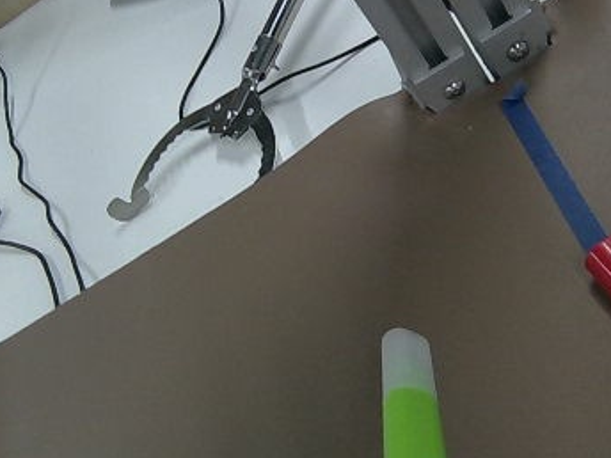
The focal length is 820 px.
Is the spot at (434, 268) nearer the camera than the spot at (198, 258), or is it the reverse? Answer: spot at (434, 268)
whats closer to the camera the spot at (270, 110) or the spot at (590, 160) Answer: spot at (590, 160)
How much is the distance from the spot at (590, 160) to the spot at (341, 441)? Use cm. Round it. Digits only. Answer: 15
How do the spot at (531, 251) and the spot at (370, 194) compare, which is closer to the camera? Answer: spot at (531, 251)
Check whether the distance from the camera to the spot at (341, 441) exceeds 10 centimeters. Answer: Yes
The spot at (434, 268) is how far from the spot at (531, 251)? Use cm. Round it. Digits only. Answer: 4
